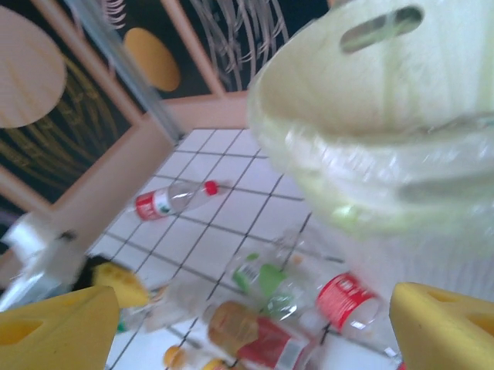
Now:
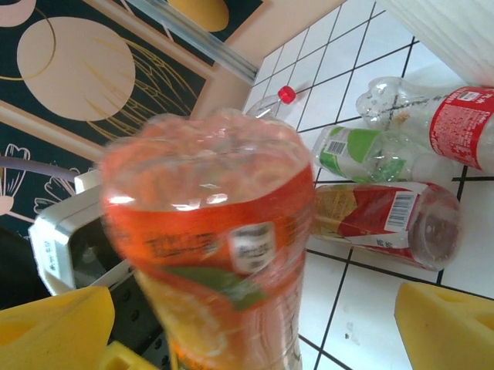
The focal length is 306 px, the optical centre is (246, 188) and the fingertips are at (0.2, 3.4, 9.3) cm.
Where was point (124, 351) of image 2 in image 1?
out of view
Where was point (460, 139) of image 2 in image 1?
[335, 313]
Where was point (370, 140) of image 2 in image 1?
[277, 283]
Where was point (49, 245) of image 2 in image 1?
out of view
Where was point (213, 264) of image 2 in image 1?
out of view
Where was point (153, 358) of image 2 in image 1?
out of view
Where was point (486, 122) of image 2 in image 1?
[352, 311]
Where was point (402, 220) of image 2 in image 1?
[289, 365]
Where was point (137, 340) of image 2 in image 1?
out of view
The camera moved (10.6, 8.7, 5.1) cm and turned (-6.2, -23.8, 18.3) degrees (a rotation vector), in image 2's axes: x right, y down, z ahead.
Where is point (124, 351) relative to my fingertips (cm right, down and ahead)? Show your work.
In image 1: out of view, so can't triangulate
Estimated depth ≈ 14.4 cm
Right of the camera = (x − centre x) × depth / focal length = (124 − 246) × 14.4 / 306 = -5.7 cm
Down from the camera = (y − centre y) × depth / focal length = (351 − 188) × 14.4 / 306 = 7.7 cm
Offset = (right, down, depth) − fingertips = (-5.7, 7.7, 14.4) − (0.2, 3.4, 9.3) = (-5.9, 4.3, 5.1) cm
Between the fingers? no
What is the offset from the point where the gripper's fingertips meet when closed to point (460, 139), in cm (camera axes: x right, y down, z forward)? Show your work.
In image 1: (335, 313)
Lens distortion: small
With the camera's turn undone = (335, 313) rotated by (6.2, 23.8, -18.3) degrees = (536, 240)
Shift in y = 240 − 139 = 101 px
Pixels from centre = 240 − 188 = 52 px
Depth = (focal length × move down − pixels from centre × move ahead) / shift = (306 × 8.7 − 52 × 5.1) / 101 = (2662.2 − 265.2) / 101 = 2397 / 101 = 23.7 cm
Right of the camera ≈ 16.7 cm
Down from the camera ≈ -3.9 cm
Offset = (right, down, depth) − fingertips = (16.7, -3.9, 23.7) − (0.2, 3.4, 9.3) = (16.5, -7.3, 14.4) cm
Between the fingers? no
